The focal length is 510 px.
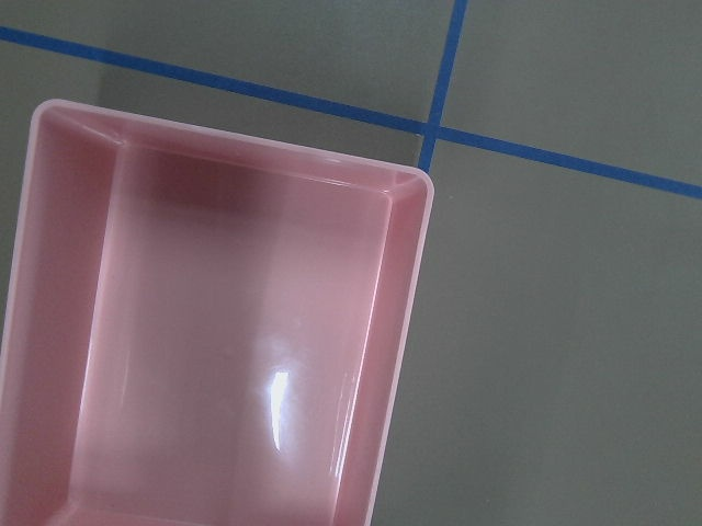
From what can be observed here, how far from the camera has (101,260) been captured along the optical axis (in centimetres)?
40.7

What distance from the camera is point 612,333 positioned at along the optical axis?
44.1 cm

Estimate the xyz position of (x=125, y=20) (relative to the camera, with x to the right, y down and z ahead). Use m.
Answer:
(-0.177, -0.189, 0.396)

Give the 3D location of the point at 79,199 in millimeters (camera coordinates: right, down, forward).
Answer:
(-195, -44, 361)

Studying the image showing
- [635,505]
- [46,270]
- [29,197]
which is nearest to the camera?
[29,197]

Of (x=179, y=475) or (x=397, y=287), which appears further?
(x=179, y=475)

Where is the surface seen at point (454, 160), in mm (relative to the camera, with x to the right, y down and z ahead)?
(85, -84, 420)

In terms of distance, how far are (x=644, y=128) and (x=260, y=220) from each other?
0.33 meters

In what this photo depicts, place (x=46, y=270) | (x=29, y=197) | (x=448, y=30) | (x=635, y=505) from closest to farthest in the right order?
(x=29, y=197) < (x=46, y=270) < (x=448, y=30) < (x=635, y=505)

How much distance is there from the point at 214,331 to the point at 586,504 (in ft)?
1.19

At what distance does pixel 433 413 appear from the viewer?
1.435ft

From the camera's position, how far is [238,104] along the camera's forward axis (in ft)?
1.33

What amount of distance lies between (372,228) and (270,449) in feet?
0.68

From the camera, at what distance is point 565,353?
0.44m

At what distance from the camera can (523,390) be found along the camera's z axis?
440mm

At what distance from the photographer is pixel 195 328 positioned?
0.42 metres

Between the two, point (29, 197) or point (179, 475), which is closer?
point (29, 197)

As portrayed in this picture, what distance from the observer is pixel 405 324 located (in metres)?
0.32

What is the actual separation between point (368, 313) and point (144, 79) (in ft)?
0.85

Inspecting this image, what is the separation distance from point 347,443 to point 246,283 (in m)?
0.16

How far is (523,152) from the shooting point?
0.42 m

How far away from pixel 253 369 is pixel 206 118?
0.21 meters
